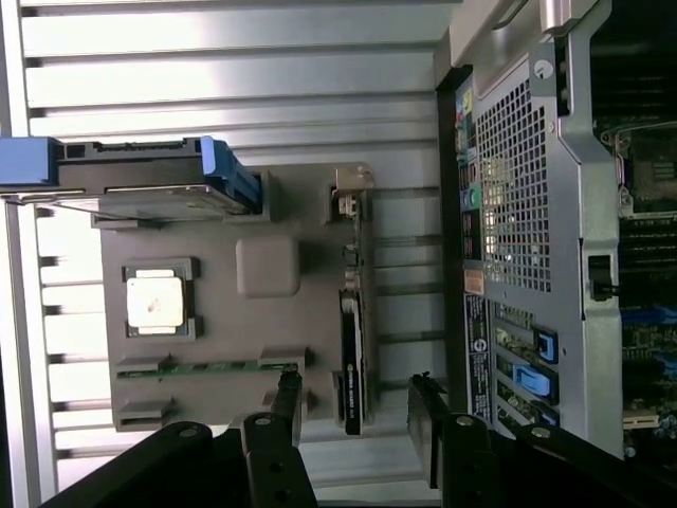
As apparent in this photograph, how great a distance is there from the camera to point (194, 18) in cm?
33.5

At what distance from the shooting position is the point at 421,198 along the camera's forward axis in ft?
1.133

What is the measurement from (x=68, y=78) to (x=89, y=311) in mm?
191

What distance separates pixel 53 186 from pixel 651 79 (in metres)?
0.415

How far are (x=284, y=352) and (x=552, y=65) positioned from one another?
0.258 metres

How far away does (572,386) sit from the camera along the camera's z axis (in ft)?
0.623

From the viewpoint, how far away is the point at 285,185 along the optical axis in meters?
0.336

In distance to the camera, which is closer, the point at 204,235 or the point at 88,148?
the point at 88,148

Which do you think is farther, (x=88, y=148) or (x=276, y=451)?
(x=88, y=148)

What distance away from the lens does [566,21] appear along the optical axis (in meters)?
0.180

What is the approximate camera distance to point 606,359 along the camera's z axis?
0.180 m

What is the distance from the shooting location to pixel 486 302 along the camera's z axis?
0.329 m

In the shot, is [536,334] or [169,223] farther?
[169,223]

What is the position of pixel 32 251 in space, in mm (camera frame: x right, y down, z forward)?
(-249, -6, 335)

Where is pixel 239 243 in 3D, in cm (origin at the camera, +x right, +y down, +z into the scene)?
(-4.6, -0.7, 19.8)

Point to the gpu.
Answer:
[353, 349]

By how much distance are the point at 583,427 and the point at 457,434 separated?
125 millimetres

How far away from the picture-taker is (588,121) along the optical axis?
0.191 meters
